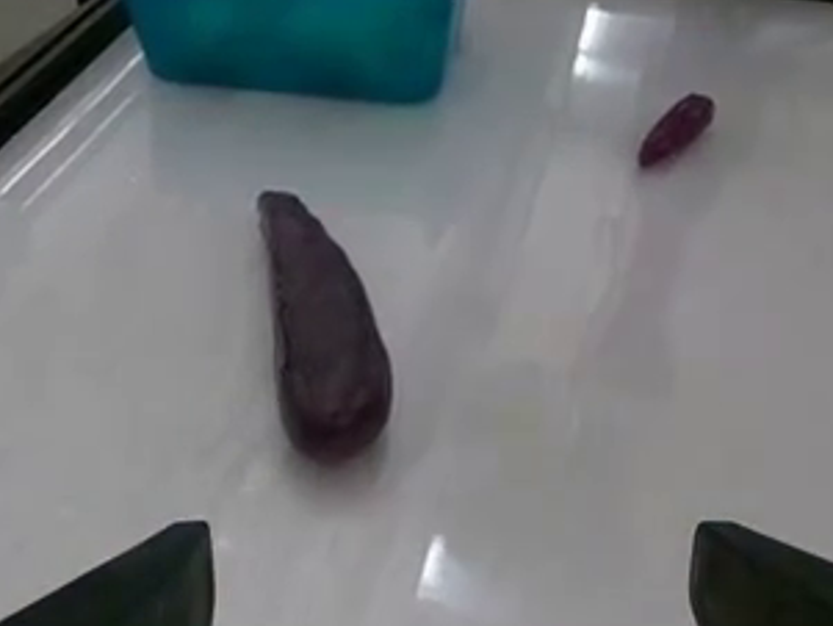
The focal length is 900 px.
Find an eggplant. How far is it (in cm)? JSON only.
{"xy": [330, 355], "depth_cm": 31.2}
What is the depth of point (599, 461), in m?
0.320
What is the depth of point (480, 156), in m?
0.458
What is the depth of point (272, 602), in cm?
28.2
